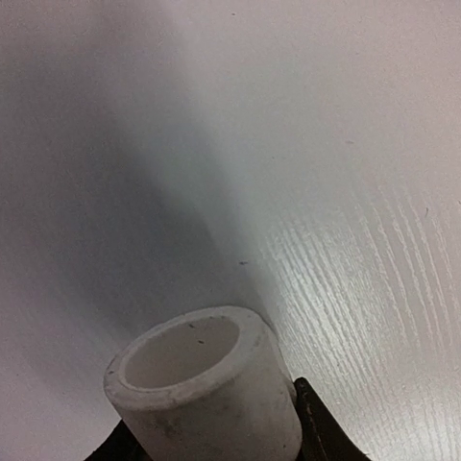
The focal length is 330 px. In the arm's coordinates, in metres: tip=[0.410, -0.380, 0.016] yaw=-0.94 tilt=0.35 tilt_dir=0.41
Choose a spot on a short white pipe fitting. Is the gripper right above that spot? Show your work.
Short white pipe fitting: pixel (203, 383)
Spot straight below the gripper: (230, 371)
Gap right in the picture ≈ -0.008 m
Gap up in the picture ≈ 0.027 m (as if seen from straight overhead; perspective puts the point's pixel below the landing spot)
Picture right, in the arm's axes = (cos(yaw), sin(yaw)) = (cos(-0.94), sin(-0.94)) = (0.590, -0.808)
Picture up, in the arm's axes = (-sin(yaw), cos(yaw)) = (0.808, 0.590)
Move = gap right * picture right + gap up * picture up = -0.008 * (0.590, -0.808) + 0.027 * (0.808, 0.590) = (0.017, 0.022) m
New position = tip + move = (0.410, -0.380) + (0.017, 0.022) = (0.427, -0.358) m
Distance to move = sqrt(0.017^2 + 0.022^2) = 0.028 m
Lined up (within 0.02 m)? 0.028 >= 0.02, so no
